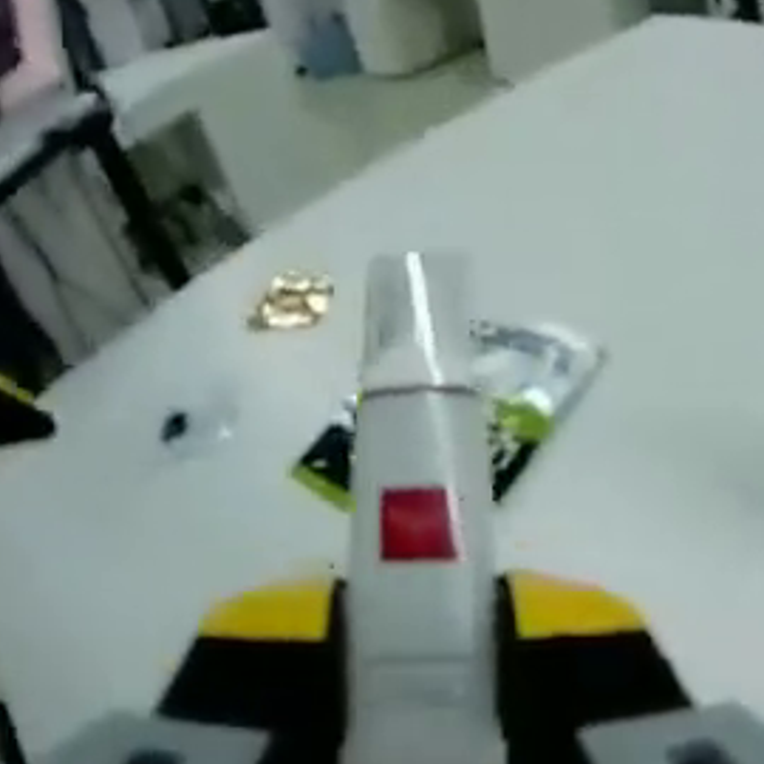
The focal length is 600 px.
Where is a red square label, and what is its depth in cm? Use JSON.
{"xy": [414, 516], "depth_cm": 10.8}
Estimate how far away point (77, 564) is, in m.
0.29
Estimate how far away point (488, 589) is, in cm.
10.2
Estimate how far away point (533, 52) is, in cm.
277.8
